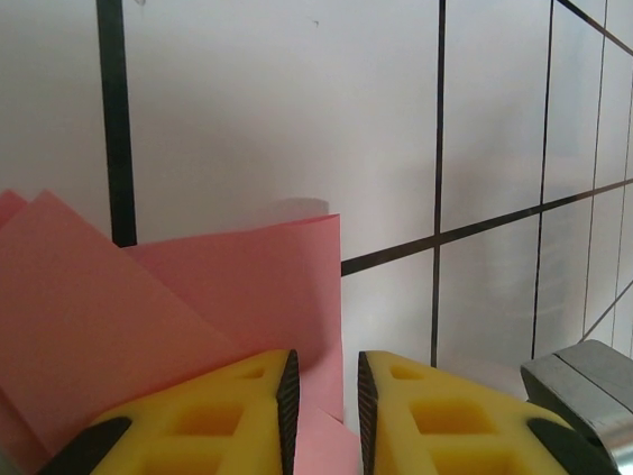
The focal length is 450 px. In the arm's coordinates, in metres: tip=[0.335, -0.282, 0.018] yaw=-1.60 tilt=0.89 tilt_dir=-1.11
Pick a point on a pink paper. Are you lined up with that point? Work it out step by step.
Pink paper: at (72, 328)
Spot straight below the gripper: (296, 356)
Offset right in the picture ≈ -0.047 m
Offset up in the picture ≈ 0.020 m
Picture right, in the arm's axes = (cos(yaw), sin(yaw)) = (cos(-1.60), sin(-1.60)) = (-0.029, -1.000)
Picture up, in the arm's axes = (-sin(yaw), cos(yaw)) = (1.000, -0.029)
Move = offset right × picture right + offset up × picture up = -0.047 × (-0.029, -1.000) + 0.020 × (1.000, -0.029) = (0.021, 0.046) m
Goal = tip + move = (0.335, -0.282) + (0.021, 0.046) = (0.356, -0.236) m
Length of the move = √(0.021² + 0.046²) = 0.051 m
Lined up (within 0.02 m)? 0.051 ≥ 0.02, so no
